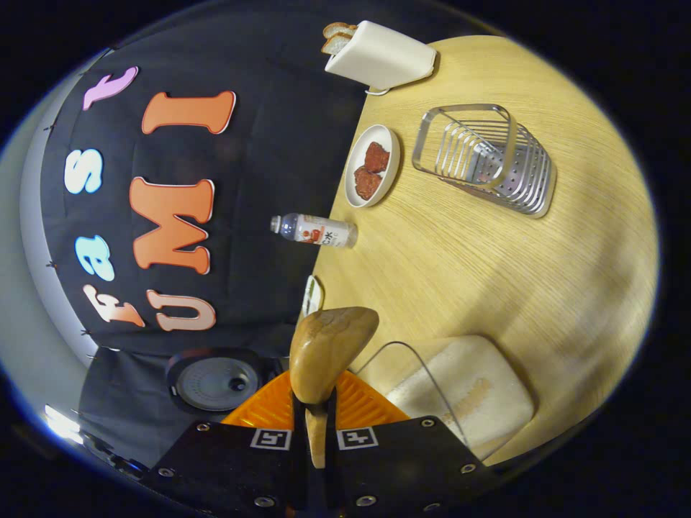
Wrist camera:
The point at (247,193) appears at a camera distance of 0.62 metres.
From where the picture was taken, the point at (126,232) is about 0.52 metres away.
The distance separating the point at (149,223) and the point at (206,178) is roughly 0.27 metres.
